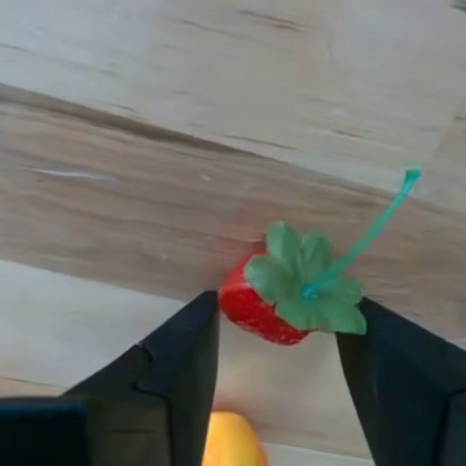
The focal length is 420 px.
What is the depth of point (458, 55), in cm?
8.0
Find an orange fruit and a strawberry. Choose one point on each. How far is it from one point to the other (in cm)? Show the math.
Orange fruit: at (228, 444), depth ≈ 11.7 cm
Strawberry: at (268, 302), depth ≈ 8.7 cm
Gap across the image ≈ 4.6 cm
Depth gap = 11.7 − 8.7 = 3.0 cm
Total distance = √(gap across the image² + depth gap²) = √(4.6² + 3.0²) = 5.5 cm
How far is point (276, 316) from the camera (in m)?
0.089
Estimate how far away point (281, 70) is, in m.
0.082
